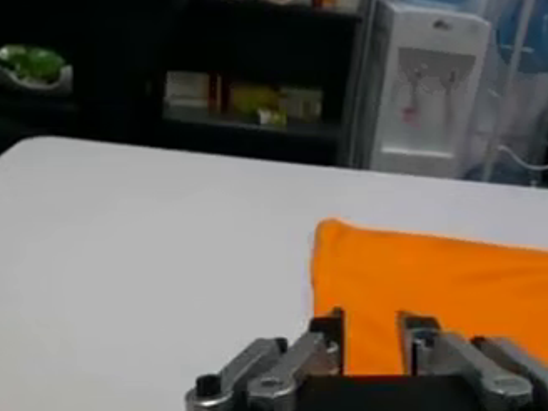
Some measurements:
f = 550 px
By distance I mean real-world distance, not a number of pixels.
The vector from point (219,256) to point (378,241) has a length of 13 centimeters.
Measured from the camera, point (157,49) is 117 centimeters away.
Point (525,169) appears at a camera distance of 182 centimeters.
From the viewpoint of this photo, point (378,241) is 46 centimeters away.
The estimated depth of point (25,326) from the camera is 35 centimeters.
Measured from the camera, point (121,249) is 43 centimeters away.
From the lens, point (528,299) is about 40 centimeters away.
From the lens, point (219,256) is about 43 centimeters away.
